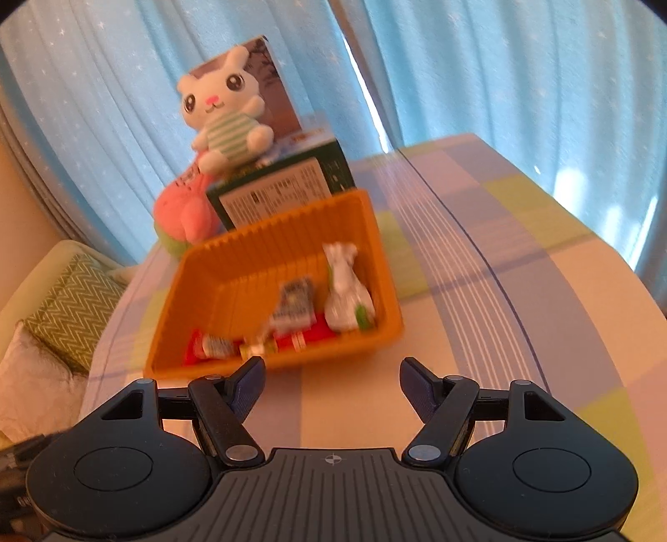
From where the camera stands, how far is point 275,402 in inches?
11.42

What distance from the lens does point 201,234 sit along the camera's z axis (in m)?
0.47

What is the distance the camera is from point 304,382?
295 millimetres

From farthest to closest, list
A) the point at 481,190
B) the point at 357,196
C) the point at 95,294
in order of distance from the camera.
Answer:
the point at 95,294
the point at 481,190
the point at 357,196

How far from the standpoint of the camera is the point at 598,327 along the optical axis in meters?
0.21

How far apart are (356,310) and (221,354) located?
15.1cm

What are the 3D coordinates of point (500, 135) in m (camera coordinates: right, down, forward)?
(0.391, -0.355, 0.588)

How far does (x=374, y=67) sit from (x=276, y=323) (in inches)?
20.80

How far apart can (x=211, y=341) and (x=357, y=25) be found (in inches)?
23.53

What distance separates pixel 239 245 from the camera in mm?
399

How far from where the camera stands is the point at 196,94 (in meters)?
0.35

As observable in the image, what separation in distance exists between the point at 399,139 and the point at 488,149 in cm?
21.0

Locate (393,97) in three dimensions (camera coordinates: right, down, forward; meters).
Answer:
(0.129, -0.402, 0.563)

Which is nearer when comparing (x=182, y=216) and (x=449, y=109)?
(x=182, y=216)

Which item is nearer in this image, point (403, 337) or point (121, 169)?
point (403, 337)

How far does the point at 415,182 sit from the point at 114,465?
512mm

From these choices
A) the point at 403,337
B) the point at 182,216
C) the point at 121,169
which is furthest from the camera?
the point at 121,169

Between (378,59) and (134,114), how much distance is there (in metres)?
0.68

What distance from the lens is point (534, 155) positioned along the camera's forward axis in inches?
22.75

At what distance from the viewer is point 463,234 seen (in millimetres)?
358

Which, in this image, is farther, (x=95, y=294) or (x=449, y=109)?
(x=95, y=294)

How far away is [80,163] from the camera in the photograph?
0.86 meters

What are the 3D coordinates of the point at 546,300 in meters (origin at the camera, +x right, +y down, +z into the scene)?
(0.212, 0.012, 0.257)
